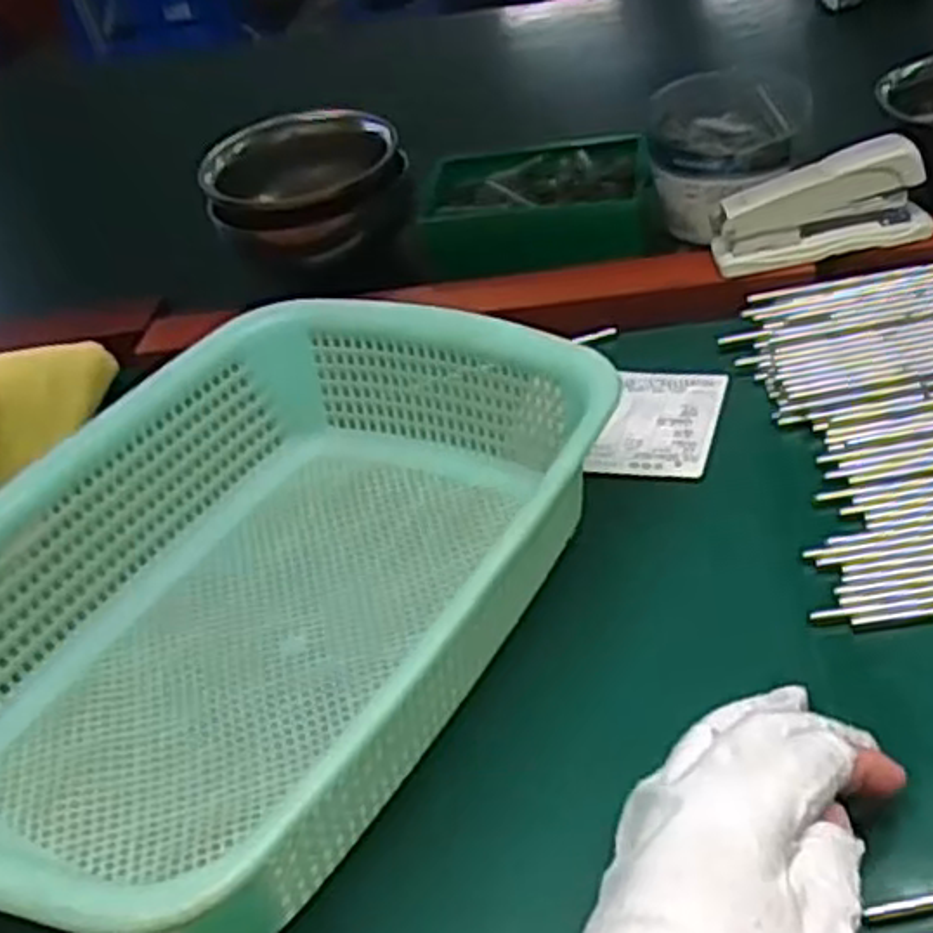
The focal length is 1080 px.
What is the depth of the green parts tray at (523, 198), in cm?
68.7
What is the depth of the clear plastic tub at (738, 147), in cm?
65.9
